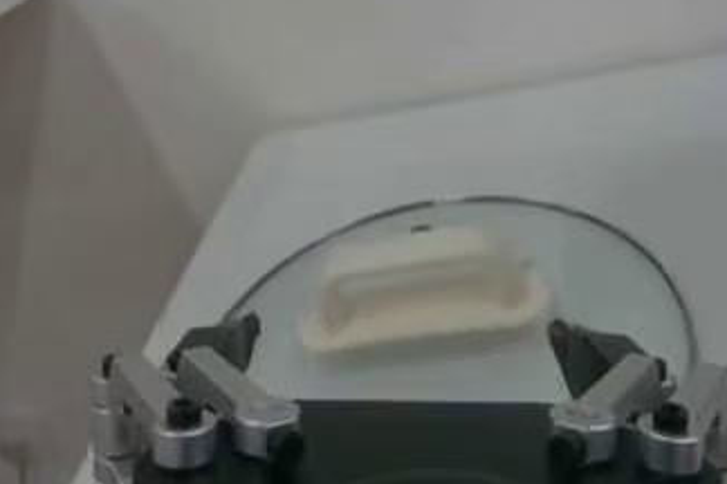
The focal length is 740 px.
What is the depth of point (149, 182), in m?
0.802
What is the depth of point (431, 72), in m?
0.693
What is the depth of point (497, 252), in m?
0.382
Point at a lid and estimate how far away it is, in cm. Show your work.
Location: (606, 281)
Edges: (243, 299), (681, 299)
Span in the image = 681 - 243 = 438 px
True span ≈ 27.2 cm
Distance from the camera = focal length * true span / span in the image = 740 * 27.2 / 438 = 46.0 cm
